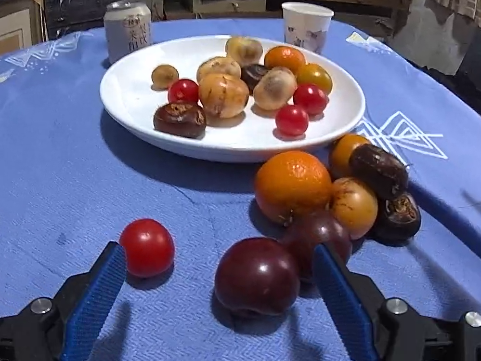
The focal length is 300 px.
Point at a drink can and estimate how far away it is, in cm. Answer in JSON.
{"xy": [127, 19], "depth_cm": 32.8}
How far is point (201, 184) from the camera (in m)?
0.21
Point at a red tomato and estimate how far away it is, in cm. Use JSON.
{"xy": [146, 241], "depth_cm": 14.0}
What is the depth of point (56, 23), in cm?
107.9
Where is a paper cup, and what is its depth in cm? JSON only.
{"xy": [307, 23], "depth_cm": 34.1}
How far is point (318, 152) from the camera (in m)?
0.23
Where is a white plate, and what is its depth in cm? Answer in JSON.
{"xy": [127, 95], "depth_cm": 27.6}
